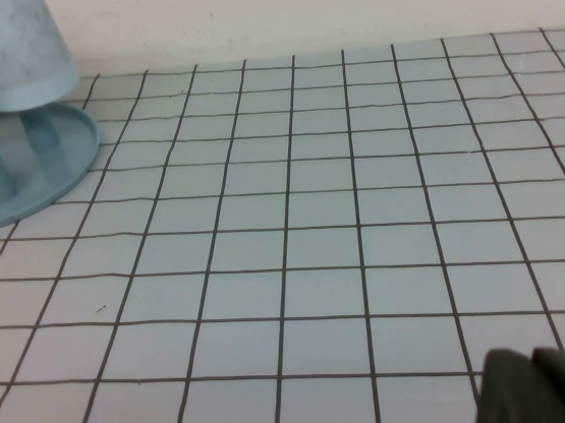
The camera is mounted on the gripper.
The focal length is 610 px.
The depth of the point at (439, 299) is 33.1 centimetres.
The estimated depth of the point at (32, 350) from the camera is 31.9 centimetres.
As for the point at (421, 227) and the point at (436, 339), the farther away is the point at (421, 227).
